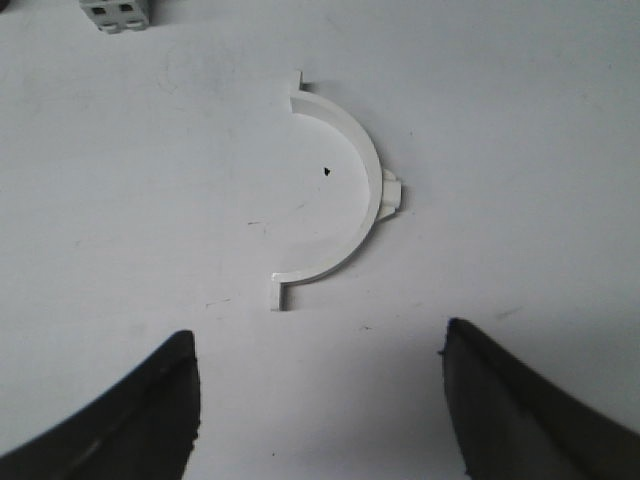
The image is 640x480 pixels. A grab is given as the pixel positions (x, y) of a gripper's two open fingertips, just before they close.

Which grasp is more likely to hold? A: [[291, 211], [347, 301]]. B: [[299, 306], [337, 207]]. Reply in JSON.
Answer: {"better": "A", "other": "slips"}

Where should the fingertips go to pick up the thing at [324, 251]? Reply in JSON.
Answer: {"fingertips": [[325, 159], [367, 271]]}

